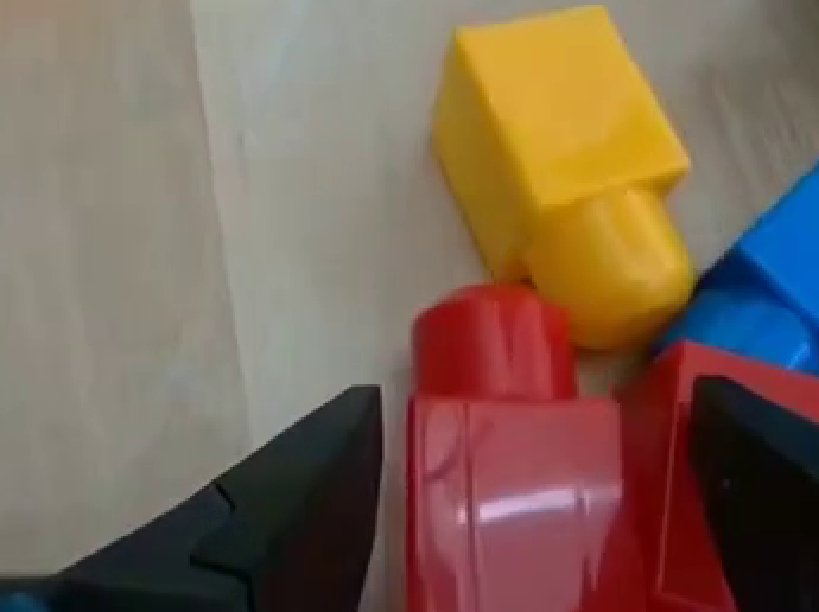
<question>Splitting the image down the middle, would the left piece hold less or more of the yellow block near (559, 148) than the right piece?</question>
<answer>less</answer>
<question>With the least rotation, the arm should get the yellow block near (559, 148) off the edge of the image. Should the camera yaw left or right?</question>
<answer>left</answer>
